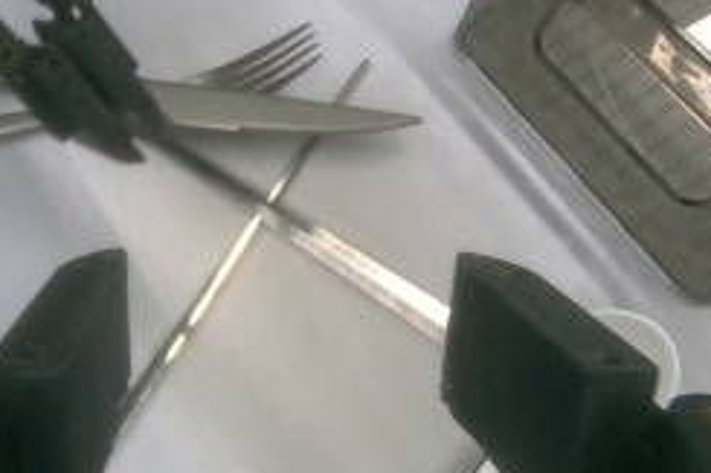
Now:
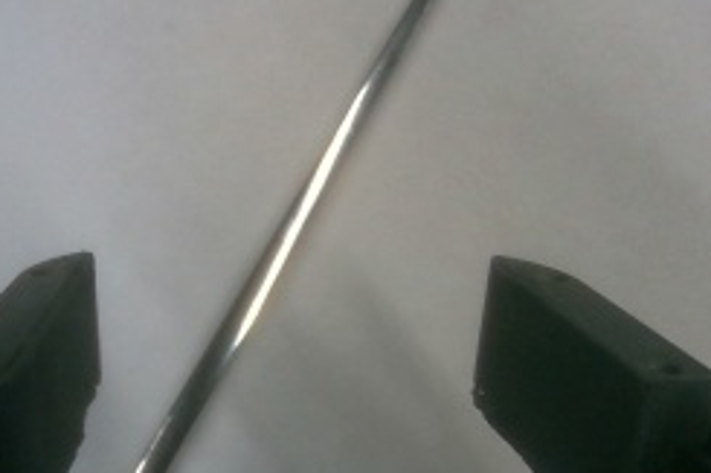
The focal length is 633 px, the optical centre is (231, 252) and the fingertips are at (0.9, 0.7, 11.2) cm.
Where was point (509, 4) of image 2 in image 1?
[326, 200]
